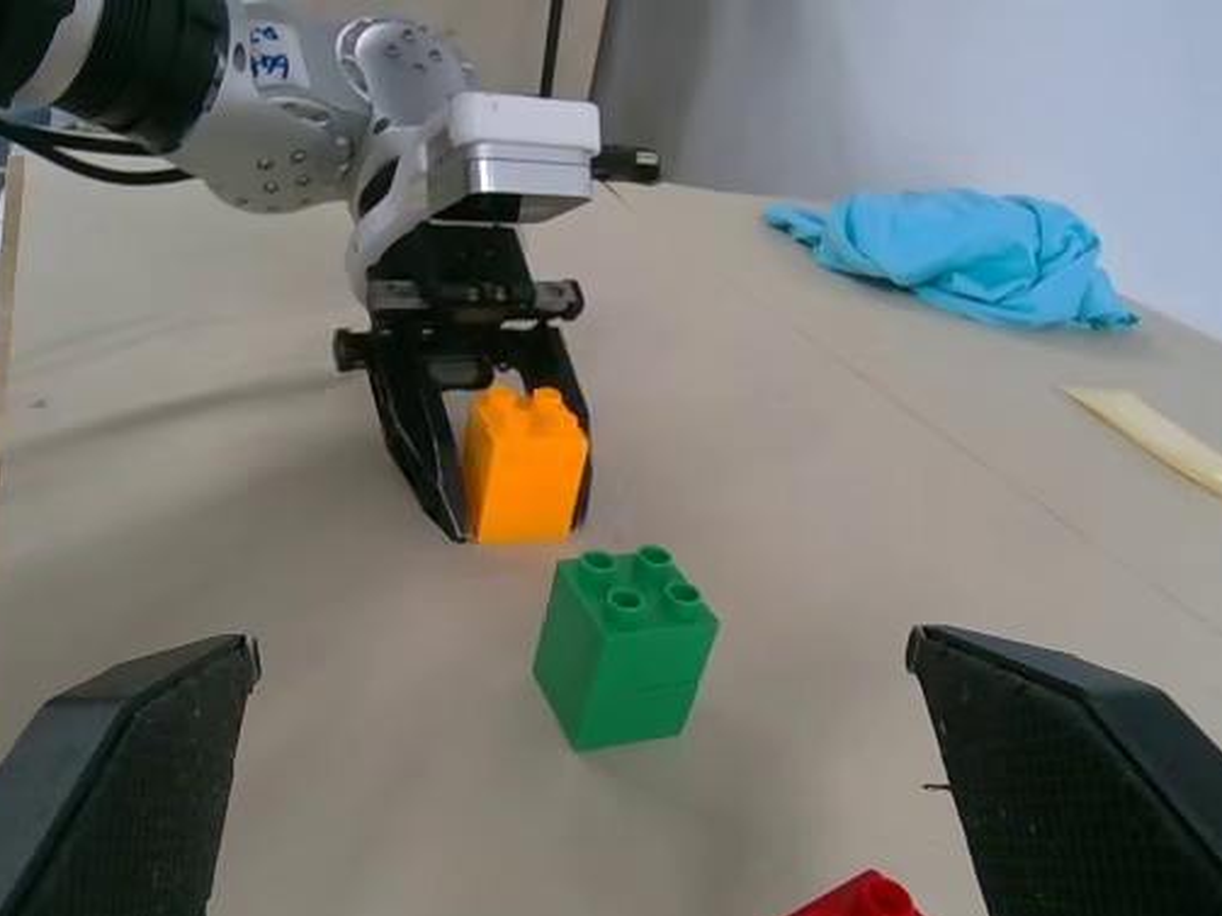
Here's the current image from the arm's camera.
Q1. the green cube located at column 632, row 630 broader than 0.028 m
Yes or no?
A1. Yes.

